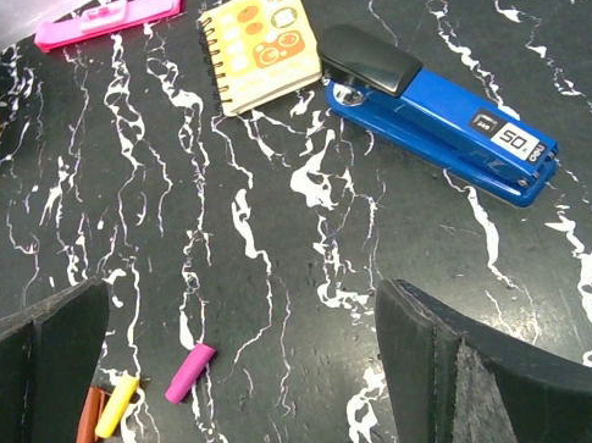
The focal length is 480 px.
**If the purple cap located at x=191, y=369 and the stapler were both pushed leftward across the camera's view, which of the purple cap located at x=191, y=369 or the stapler would be in the lead?**
the purple cap

**Would denying that the purple cap located at x=191, y=369 is to the right of the stapler be a mistake?**
no

